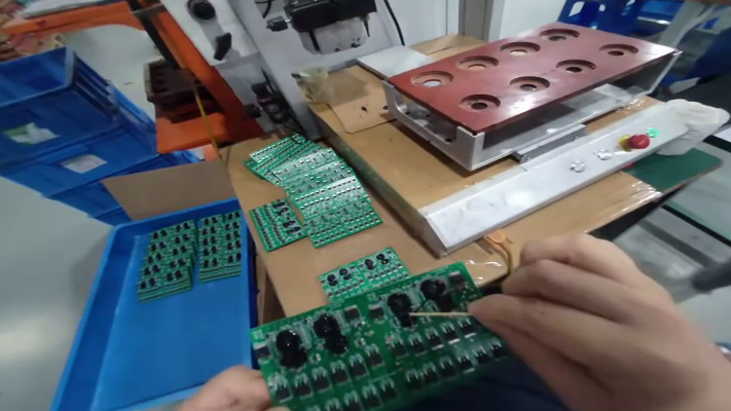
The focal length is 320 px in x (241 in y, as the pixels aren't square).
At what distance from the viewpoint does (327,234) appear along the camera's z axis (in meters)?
0.573

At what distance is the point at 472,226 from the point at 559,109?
0.864 feet

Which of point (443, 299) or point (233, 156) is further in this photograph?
point (233, 156)

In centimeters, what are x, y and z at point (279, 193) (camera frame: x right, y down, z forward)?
(-18.1, -3.6, 69.2)

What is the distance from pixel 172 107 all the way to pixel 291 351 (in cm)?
107.8

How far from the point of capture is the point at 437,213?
41.5 centimetres

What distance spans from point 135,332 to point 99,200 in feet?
2.176

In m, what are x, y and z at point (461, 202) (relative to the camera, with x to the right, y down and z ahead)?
(0.126, -0.005, 0.418)

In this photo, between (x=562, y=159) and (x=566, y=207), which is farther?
(x=566, y=207)

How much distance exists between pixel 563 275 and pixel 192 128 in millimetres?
1102

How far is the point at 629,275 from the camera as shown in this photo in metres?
0.135

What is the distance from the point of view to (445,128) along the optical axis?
1.388 ft

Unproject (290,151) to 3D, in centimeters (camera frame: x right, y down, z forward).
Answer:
(-16.0, -15.6, 69.1)

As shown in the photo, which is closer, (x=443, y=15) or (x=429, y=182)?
(x=429, y=182)

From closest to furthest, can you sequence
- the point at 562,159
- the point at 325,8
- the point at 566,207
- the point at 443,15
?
the point at 325,8, the point at 562,159, the point at 566,207, the point at 443,15

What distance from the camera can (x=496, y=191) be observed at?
1.392 ft

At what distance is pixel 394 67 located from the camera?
0.633 m

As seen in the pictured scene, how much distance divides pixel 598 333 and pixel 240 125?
949 millimetres

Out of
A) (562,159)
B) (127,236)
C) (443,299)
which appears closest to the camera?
(443,299)

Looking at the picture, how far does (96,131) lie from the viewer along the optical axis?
951 mm

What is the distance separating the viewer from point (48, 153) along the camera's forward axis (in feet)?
3.052

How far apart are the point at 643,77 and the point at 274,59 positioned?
0.593m

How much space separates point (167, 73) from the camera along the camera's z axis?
1038 mm
